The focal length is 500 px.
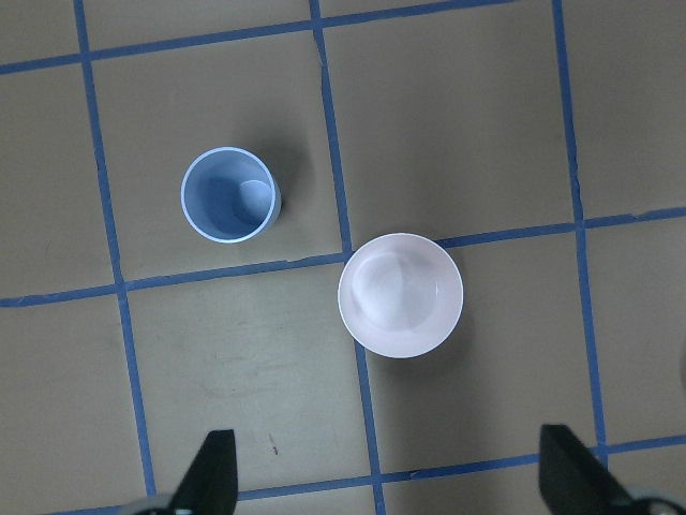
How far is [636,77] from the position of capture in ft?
1.644

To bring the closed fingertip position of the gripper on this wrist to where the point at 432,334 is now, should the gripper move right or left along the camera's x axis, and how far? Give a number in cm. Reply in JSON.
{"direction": "right", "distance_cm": 7.3}

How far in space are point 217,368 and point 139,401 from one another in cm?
9.0

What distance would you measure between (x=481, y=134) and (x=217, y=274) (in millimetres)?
308

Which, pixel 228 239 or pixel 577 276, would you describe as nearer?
pixel 228 239

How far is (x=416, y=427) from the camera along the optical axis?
0.521 metres

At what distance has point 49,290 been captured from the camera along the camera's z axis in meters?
0.518

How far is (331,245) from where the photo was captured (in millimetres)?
513

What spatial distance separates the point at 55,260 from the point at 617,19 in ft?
2.058

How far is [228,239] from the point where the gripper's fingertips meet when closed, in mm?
328

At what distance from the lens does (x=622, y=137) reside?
0.504 metres

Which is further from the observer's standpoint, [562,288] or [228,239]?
[562,288]

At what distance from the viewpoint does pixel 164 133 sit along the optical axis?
510mm

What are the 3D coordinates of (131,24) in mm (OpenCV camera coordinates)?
(-221, -237, 504)

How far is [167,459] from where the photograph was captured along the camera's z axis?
1.725 ft

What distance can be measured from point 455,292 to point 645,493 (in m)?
0.301

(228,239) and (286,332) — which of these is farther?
(286,332)

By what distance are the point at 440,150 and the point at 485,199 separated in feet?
0.222

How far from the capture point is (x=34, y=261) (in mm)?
517

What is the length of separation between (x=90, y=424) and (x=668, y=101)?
687 millimetres

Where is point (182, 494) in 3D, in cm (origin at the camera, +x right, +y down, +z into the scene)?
(-3.7, 5.4, 11.2)

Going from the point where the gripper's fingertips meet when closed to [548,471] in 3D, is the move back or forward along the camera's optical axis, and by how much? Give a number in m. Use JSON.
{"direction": "back", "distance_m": 0.021}

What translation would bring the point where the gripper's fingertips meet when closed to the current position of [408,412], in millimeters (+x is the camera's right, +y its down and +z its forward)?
(52, 105, 360)

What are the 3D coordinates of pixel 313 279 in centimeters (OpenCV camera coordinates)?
(-3.6, 2.4, 51.5)

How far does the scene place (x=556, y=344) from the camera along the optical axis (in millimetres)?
516
